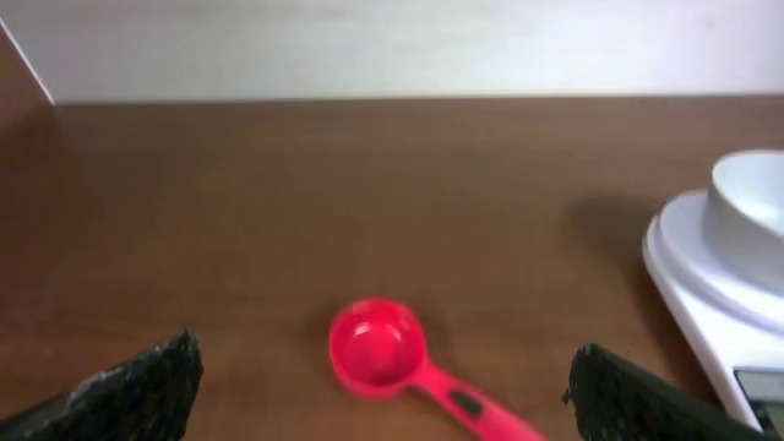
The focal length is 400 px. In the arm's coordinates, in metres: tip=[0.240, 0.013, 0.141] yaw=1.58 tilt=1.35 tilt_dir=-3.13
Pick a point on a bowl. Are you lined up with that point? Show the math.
Bowl: pixel (741, 255)
Going straight down, the gripper lands: below the image
Error right in the image ≈ 0.221 m
Error up in the image ≈ 0.130 m
Image right, in the arm's axes = (cos(yaw), sin(yaw)) = (cos(1.58), sin(1.58)) = (-0.009, 1.000)
Image up, in the arm's axes = (-sin(yaw), cos(yaw)) = (-1.000, -0.009)
Move = error right × image right + error up × image up = 0.221 × (-0.009, 1.000) + 0.130 × (-1.000, -0.009) = (-0.132, 0.220) m
New position = tip + move = (0.240, 0.013) + (-0.132, 0.220) = (0.108, 0.233) m
Distance to move = √((-0.132)² + 0.220²) = 0.257 m
Lined up (within 0.02 m)? 0.257 ≥ 0.02, so no
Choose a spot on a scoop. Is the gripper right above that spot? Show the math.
Scoop: pixel (382, 363)
Going straight down, the gripper lands: below the image
Error right in the image ≈ -0.010 m
Error up in the image ≈ 0.087 m
Image right, in the arm's axes = (cos(yaw), sin(yaw)) = (cos(1.58), sin(1.58)) = (-0.009, 1.000)
Image up, in the arm's axes = (-sin(yaw), cos(yaw)) = (-1.000, -0.009)
Move = error right × image right + error up × image up = -0.010 × (-0.009, 1.000) + 0.087 × (-1.000, -0.009) = (-0.087, -0.011) m
New position = tip + move = (0.240, 0.013) + (-0.087, -0.011) = (0.153, 0.002) m
Distance to move = √((-0.087)² + (-0.011)²) = 0.088 m
Lined up (within 0.02 m)? 0.088 ≥ 0.02, so no
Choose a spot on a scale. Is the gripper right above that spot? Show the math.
Scale: pixel (728, 311)
Going straight down, the gripper lands: below the image
Error right in the image ≈ 0.214 m
Error up in the image ≈ 0.109 m
Image right, in the arm's axes = (cos(yaw), sin(yaw)) = (cos(1.58), sin(1.58)) = (-0.009, 1.000)
Image up, in the arm's axes = (-sin(yaw), cos(yaw)) = (-1.000, -0.009)
Move = error right × image right + error up × image up = 0.214 × (-0.009, 1.000) + 0.109 × (-1.000, -0.009) = (-0.111, 0.213) m
New position = tip + move = (0.240, 0.013) + (-0.111, 0.213) = (0.129, 0.226) m
Distance to move = √((-0.111)² + 0.213²) = 0.240 m
Lined up (within 0.02 m)? 0.240 ≥ 0.02, so no
